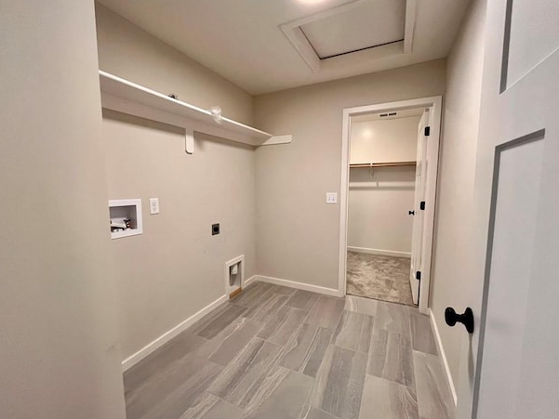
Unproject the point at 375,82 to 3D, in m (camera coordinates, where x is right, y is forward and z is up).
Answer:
(0.96, 2.37, 1.28)

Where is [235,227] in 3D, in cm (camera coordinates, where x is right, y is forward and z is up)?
(-52, 272, -21)

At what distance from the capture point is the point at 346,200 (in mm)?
2614

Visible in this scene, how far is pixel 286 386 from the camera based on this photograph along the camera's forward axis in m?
1.50

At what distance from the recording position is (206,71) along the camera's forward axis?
7.22ft

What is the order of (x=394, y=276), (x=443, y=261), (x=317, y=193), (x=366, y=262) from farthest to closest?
(x=366, y=262), (x=394, y=276), (x=317, y=193), (x=443, y=261)

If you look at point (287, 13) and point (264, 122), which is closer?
point (287, 13)

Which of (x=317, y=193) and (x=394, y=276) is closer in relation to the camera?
(x=317, y=193)

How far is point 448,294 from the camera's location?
5.47ft

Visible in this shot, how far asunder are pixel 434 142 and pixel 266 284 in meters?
2.44

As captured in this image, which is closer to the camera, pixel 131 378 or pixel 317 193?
pixel 131 378

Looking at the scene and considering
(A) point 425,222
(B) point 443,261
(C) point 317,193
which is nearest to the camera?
(B) point 443,261

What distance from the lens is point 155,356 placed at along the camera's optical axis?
69.0 inches

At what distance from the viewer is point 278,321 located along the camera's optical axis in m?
2.21

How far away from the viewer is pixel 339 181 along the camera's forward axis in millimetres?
2615

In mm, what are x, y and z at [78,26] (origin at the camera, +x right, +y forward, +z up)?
(-652, 745, 593)

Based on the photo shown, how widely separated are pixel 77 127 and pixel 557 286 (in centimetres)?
118

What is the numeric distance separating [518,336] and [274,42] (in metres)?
2.15

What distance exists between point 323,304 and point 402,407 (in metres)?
1.22

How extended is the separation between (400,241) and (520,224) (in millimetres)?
4156

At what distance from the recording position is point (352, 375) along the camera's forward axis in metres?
1.59

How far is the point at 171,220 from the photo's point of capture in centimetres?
193

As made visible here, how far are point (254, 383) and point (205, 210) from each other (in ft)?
4.82
